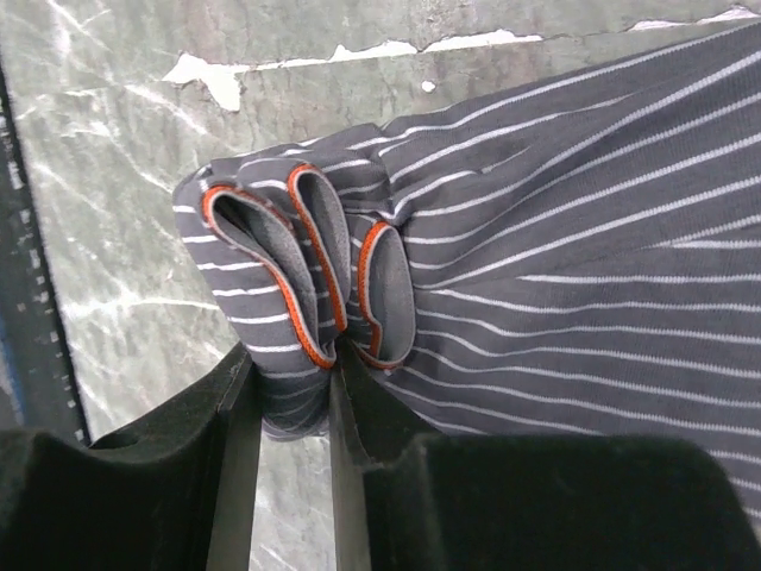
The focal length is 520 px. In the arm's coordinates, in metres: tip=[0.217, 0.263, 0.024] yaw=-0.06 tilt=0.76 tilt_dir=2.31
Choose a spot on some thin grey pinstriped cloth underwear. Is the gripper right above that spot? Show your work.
Thin grey pinstriped cloth underwear: at (542, 238)
Going straight down, the gripper lands at: (325, 328)
Offset right in the image ≈ 0.059 m
Offset up in the image ≈ 0.040 m
Image right, in the arm's axes = (cos(yaw), sin(yaw)) = (cos(-0.06), sin(-0.06)) = (0.998, -0.060)
Image up, in the arm's axes = (-sin(yaw), cos(yaw)) = (0.060, 0.998)
Move = offset right * image right + offset up * image up = 0.059 * (0.998, -0.060) + 0.040 * (0.060, 0.998) = (0.061, 0.036) m
Target = tip + move = (0.217, 0.263) + (0.061, 0.036) = (0.278, 0.299) m
Distance to move = sqrt(0.061^2 + 0.036^2) = 0.071 m
Lined up (within 0.02 m)? 0.071 >= 0.02, so no
